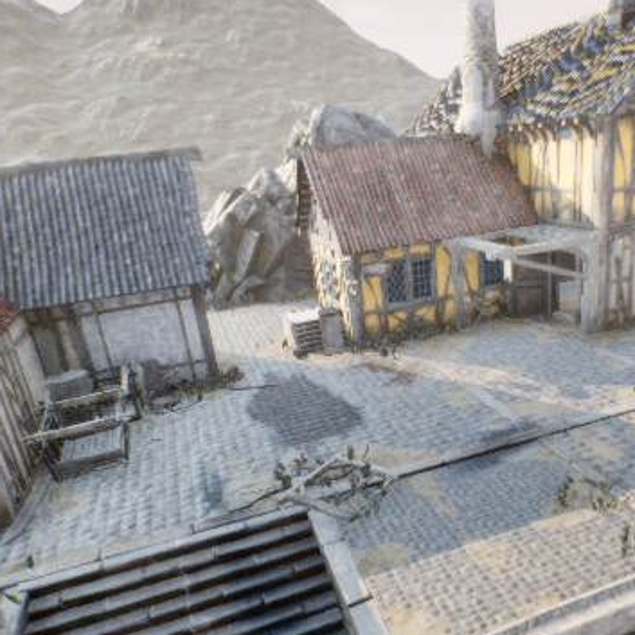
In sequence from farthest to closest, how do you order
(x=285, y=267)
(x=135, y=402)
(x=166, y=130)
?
(x=166, y=130) > (x=285, y=267) > (x=135, y=402)

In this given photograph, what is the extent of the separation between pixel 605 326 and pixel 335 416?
870cm

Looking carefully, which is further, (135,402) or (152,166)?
(152,166)

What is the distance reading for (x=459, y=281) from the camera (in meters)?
17.6

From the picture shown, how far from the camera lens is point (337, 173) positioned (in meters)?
17.8

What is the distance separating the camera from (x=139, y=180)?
1598cm

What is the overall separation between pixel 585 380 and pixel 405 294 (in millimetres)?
6235

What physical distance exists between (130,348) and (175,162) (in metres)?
5.09

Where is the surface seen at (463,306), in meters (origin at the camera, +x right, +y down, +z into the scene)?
(4.67, -0.29, 17.86)

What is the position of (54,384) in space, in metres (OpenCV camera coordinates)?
(-6.09, 1.66, 14.26)

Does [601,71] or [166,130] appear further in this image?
[166,130]

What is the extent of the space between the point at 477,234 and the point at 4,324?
12.6 meters

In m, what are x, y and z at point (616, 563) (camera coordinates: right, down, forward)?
(4.18, 3.44, 7.33)

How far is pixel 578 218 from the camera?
16.0 meters

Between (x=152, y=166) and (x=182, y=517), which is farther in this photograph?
(x=152, y=166)

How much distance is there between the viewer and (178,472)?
11.7 metres

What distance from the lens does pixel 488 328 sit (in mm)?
17767

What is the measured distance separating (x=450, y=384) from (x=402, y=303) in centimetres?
427

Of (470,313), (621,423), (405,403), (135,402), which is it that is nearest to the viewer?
(621,423)

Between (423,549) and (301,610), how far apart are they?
2178 millimetres

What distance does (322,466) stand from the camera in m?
10.7

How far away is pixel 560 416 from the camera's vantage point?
11575 millimetres

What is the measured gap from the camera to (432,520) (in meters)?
8.93
